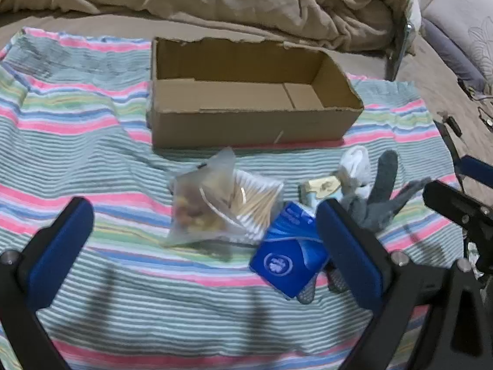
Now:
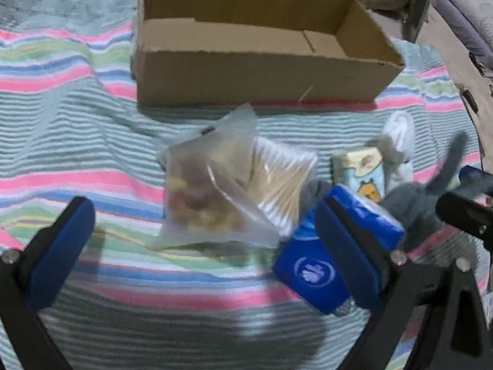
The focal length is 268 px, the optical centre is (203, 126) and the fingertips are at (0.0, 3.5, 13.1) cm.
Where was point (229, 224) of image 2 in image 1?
[216, 226]
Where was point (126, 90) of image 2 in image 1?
[143, 136]
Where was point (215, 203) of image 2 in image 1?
[206, 212]
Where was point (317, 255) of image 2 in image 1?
[281, 252]
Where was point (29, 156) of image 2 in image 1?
[71, 182]
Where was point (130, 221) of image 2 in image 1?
[148, 227]
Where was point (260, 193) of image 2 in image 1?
[238, 209]
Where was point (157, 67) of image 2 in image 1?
[167, 122]
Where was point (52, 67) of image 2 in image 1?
[85, 116]
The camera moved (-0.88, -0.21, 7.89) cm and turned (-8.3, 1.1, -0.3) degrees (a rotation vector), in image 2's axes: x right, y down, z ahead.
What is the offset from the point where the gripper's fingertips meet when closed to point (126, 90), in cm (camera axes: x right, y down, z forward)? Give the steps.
Same point in image 1: (143, 136)
Lens distortion: too large to triangulate
Depth by eye ≈ 21.5 cm
Right of the camera ≈ -6.4 cm
Down from the camera ≈ -2.9 cm
From the fingertips = (right, down, depth) - fingertips = (-6.4, -2.9, 21.5) - (0.0, 3.5, 13.1) = (-6.4, -6.4, 8.4) cm
If I closed now, would that point be between the fingertips? no
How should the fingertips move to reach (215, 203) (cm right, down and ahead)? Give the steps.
Same point in image 1: (206, 212)
Lens distortion: too large to triangulate
Depth by eye ≈ 14.8 cm
Right of the camera ≈ 0.7 cm
Down from the camera ≈ 4.4 cm
From the fingertips = (right, down, depth) - fingertips = (0.7, 4.4, 14.8) - (0.0, 3.5, 13.1) = (0.7, 0.9, 1.7) cm
If I closed now, would that point be between the fingertips? maybe
